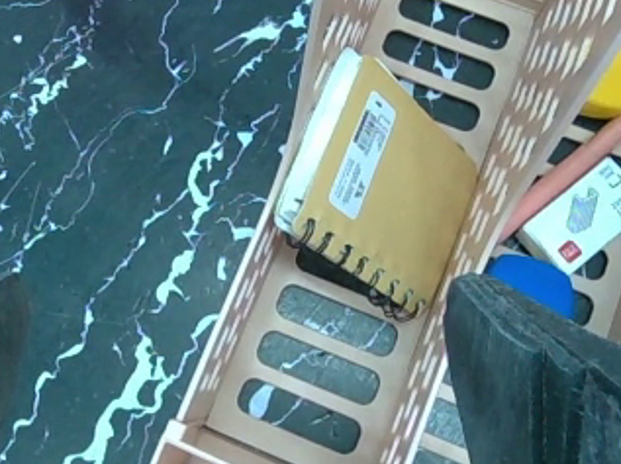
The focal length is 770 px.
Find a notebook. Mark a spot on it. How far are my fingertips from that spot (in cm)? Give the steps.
Where the fingertips would meet: pixel (227, 288), depth ≈ 14.9 cm
Notebook: pixel (396, 196), depth ≈ 32.7 cm
Ahead = object depth − fingertip depth = 32.7 − 14.9 = 17.8 cm
Right of the fingertips ≈ 6.2 cm
Down from the fingertips ≈ -1.9 cm
Total distance = √(ahead² + right² + down²) = √(17.8² + 6.2² + (-1.9)²) = 18.9 cm
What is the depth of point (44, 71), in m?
0.404
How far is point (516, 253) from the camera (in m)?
0.351
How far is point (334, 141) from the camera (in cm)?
29.9
